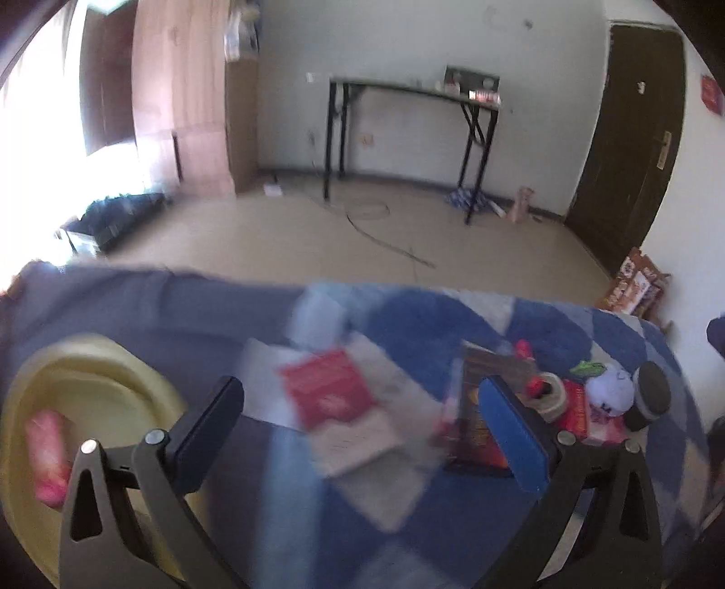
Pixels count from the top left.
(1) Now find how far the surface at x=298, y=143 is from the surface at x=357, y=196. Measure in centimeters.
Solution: 58.4 centimeters
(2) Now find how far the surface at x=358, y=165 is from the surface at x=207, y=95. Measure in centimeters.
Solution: 106.5 centimeters
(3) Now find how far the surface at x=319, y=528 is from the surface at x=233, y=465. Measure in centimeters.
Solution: 7.5 centimeters
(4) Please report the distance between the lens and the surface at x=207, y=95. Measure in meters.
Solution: 1.005 meters
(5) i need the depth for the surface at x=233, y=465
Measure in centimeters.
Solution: 16.0 centimeters
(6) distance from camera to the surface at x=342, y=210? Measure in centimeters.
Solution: 141.1 centimeters
